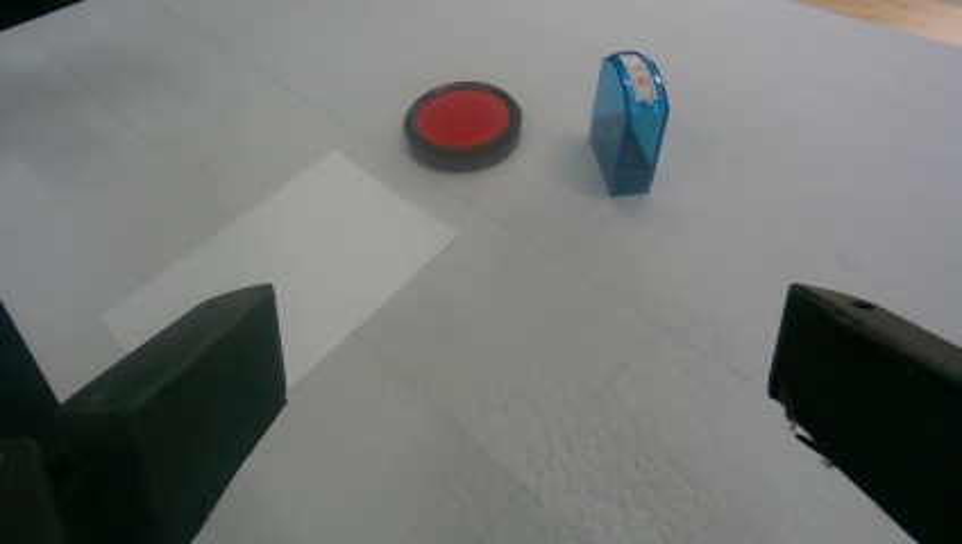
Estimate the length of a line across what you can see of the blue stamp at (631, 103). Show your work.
Actual span ≈ 7.0 cm
Endpoints: (616, 196), (640, 53)
Apparent span = √((640 − 616)² + (196 − 53)²) = 145 px
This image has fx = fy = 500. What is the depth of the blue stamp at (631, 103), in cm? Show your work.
Distance = focal length × actual span ÷ apparent span = 500 × 7.0 ÷ 145 = 24.1 cm
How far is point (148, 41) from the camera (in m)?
0.391
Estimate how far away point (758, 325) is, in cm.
21.3
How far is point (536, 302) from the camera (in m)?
0.228
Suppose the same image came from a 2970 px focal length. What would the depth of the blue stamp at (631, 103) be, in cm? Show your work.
Distance = focal length × actual span ÷ apparent span = 2970 × 7.0 ÷ 145 = 143.4 cm
